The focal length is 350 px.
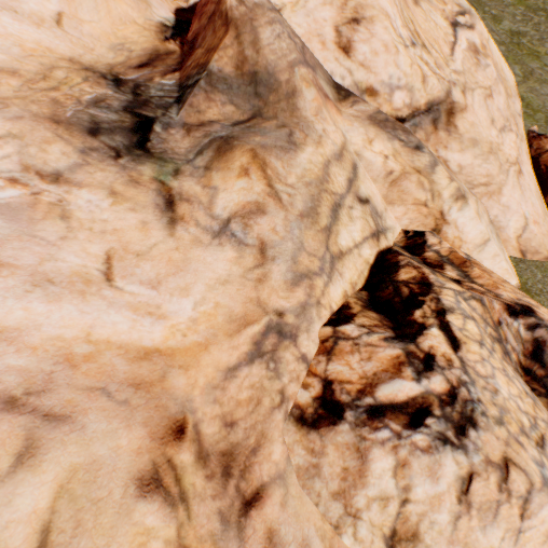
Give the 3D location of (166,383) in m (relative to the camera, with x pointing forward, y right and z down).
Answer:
(3.58, -1.06, 1.08)

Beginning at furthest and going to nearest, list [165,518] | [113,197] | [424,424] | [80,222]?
[113,197], [80,222], [424,424], [165,518]

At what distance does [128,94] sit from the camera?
5926 mm

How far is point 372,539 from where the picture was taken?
334 cm

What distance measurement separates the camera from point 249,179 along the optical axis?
4.97 meters

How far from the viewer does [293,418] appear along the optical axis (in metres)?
3.83

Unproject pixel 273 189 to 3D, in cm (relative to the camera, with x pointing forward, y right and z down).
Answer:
(500, 0, -126)

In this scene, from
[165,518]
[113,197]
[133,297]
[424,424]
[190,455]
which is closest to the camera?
[165,518]

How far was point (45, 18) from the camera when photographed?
20.1 feet

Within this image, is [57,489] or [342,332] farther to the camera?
[342,332]

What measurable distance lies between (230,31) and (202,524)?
6.95 meters

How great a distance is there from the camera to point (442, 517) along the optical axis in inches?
130

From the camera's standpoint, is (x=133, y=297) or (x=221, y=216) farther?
(x=221, y=216)

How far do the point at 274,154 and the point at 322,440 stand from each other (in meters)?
3.94

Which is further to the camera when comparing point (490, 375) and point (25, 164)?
point (25, 164)

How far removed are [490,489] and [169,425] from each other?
119 inches

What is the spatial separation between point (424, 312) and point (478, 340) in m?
0.72

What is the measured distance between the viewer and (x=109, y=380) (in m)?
3.30

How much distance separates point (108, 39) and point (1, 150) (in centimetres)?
404

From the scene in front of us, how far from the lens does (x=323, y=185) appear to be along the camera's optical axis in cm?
559

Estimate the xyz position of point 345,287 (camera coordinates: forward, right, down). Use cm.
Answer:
(529, 111, 19)

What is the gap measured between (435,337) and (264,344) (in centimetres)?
213

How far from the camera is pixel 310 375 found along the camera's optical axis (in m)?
4.14
